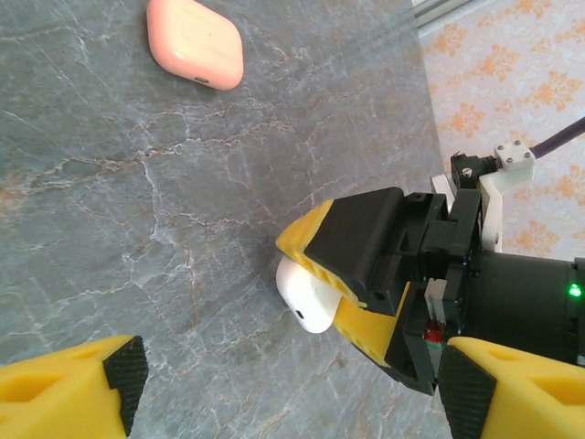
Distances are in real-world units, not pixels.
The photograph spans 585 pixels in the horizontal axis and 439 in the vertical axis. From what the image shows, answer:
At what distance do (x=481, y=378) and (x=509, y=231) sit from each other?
1.905 feet

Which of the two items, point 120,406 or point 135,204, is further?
point 135,204

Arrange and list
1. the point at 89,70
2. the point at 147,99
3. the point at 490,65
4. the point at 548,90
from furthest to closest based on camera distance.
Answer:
the point at 490,65, the point at 548,90, the point at 147,99, the point at 89,70

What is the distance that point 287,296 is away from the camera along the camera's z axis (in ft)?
0.676

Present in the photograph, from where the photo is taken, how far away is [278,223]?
0.251 meters

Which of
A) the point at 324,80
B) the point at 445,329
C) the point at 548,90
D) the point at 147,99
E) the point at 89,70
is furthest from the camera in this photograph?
the point at 548,90

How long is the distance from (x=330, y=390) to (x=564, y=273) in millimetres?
176

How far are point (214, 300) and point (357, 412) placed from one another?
16.7cm

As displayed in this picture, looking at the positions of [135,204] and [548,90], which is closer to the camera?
[135,204]

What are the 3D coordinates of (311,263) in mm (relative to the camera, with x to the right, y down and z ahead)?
(12, 23, 189)

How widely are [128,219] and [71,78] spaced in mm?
68

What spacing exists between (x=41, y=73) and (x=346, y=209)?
151mm

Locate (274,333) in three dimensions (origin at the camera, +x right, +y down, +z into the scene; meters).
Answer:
(-0.009, 0.073, 0.231)

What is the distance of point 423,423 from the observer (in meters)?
0.367

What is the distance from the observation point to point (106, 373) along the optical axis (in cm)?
7.4

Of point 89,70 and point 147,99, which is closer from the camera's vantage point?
point 89,70

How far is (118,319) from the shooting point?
160mm

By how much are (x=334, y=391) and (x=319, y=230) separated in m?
0.150

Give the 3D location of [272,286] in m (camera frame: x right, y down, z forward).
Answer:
(-0.010, 0.044, 0.237)

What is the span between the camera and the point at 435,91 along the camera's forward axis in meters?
0.629

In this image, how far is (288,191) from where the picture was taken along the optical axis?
26.5 centimetres

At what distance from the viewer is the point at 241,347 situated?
0.210 meters

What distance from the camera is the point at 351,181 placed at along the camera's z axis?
338mm
